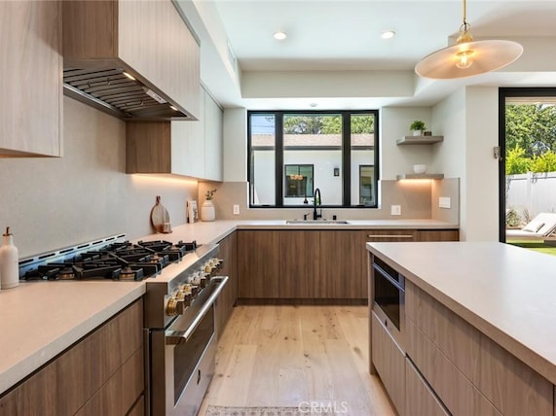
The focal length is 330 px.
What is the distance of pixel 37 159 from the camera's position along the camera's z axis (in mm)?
1445

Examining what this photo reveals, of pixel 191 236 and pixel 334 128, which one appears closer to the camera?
pixel 191 236

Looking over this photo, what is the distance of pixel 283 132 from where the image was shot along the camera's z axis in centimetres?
420

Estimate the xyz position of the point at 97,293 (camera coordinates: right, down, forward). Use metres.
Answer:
(-0.60, 0.28, 1.10)

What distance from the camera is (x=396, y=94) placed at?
356cm

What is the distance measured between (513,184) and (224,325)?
120 inches

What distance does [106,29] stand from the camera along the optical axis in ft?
3.97

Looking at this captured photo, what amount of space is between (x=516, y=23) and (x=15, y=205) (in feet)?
11.7

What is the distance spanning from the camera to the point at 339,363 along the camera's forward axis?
2.33 meters

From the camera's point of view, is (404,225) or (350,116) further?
(350,116)

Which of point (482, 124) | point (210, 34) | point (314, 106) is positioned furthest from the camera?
point (314, 106)

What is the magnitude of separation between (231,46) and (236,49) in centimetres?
8

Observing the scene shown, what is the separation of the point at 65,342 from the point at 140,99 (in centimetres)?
139

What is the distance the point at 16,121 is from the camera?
37.6 inches

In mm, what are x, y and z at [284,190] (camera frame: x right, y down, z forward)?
(88, -219, 4253)

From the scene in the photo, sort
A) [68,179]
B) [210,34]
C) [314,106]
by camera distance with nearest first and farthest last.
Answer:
[68,179], [210,34], [314,106]

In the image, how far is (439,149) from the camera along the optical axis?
375 cm

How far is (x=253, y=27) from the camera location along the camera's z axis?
8.85 ft

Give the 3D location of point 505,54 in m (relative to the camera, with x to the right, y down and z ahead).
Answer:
(1.11, -0.75, 1.61)

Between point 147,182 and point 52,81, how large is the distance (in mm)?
1474

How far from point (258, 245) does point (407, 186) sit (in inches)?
76.9

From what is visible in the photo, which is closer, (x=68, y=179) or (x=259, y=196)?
(x=68, y=179)

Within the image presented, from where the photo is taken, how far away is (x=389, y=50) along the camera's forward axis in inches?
122
